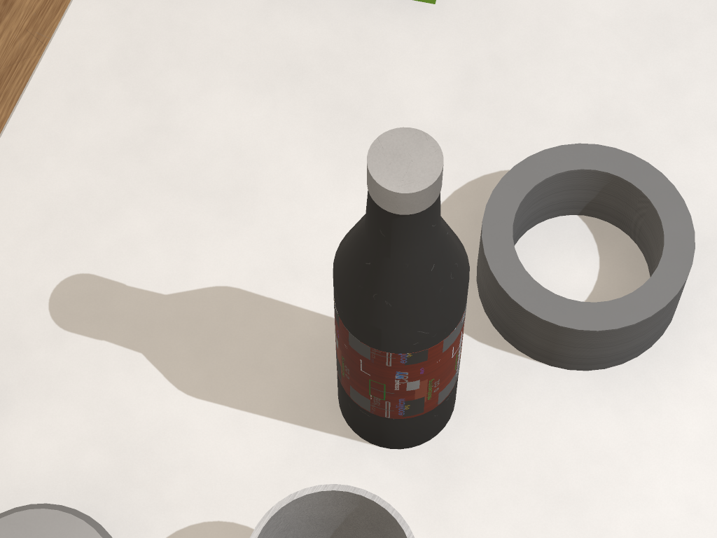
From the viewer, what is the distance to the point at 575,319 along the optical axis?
32.98 inches

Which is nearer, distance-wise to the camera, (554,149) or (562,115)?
(554,149)

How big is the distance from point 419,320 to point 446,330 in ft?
0.080

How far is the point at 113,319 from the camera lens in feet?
2.929

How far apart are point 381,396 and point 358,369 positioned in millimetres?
21

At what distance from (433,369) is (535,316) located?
0.082 m

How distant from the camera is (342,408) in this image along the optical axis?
857 mm

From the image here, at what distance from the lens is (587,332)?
0.837 meters

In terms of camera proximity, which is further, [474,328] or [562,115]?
[562,115]

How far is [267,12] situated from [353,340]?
286mm

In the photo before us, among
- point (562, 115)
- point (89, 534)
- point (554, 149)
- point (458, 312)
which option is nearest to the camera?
point (458, 312)

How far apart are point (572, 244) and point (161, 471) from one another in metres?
0.248

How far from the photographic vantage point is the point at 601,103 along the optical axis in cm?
95.2

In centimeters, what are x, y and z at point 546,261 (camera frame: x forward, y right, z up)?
(90.7, 10.0, 0.4)

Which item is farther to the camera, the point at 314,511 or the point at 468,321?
the point at 468,321

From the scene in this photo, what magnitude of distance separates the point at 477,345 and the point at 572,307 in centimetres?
6.5

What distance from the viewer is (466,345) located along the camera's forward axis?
0.885 m

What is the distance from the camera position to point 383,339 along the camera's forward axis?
2.445ft

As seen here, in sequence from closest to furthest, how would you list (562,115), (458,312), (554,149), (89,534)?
1. (458,312)
2. (89,534)
3. (554,149)
4. (562,115)

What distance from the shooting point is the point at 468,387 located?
87.4 centimetres

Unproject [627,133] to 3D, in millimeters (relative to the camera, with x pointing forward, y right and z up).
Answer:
(943, 148, 75)

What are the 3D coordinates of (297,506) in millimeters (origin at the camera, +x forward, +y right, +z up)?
(760, -27, -105)

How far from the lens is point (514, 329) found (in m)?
0.867
